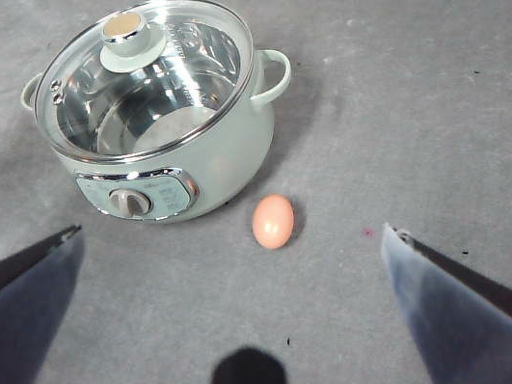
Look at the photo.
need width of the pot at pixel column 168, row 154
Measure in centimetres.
22 centimetres
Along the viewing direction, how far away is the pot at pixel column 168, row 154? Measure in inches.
15 inches
